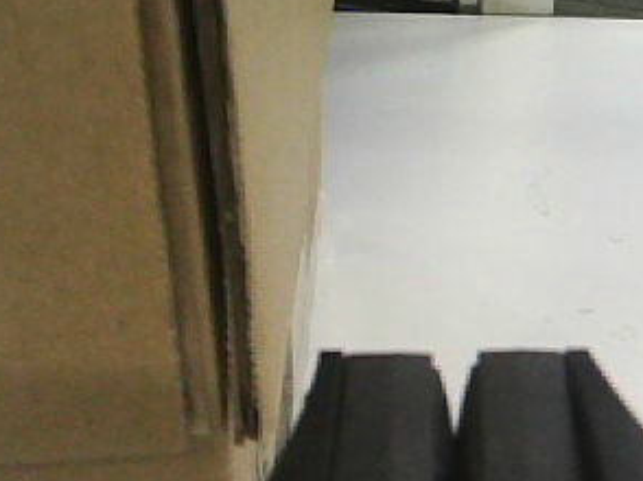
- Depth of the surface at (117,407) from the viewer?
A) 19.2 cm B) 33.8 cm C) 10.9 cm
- A)
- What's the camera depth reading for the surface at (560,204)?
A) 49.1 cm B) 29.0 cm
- A)
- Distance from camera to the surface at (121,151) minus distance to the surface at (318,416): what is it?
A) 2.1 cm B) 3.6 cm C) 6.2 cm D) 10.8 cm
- C)
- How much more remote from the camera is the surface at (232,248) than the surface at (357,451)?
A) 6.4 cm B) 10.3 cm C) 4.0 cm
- B)
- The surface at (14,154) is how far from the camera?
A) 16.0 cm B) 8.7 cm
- A)
